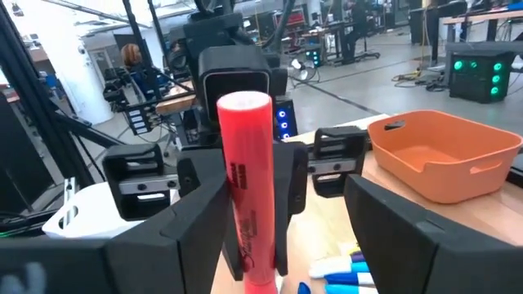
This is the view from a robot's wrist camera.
how far ahead along the gripper direction is the blue-capped marker near column 356, row 278
Report lengths in metres. Answer: about 0.137 metres
Give the lateral move that would center the gripper on the blue-capped marker near column 356, row 278. Report lengths in metres. Answer: right by 0.103 metres
Along the tool's up/down axis, how far is the blue-capped marker near column 356, row 278 from the gripper's pointing line, in metres? Answer: down by 0.195 metres
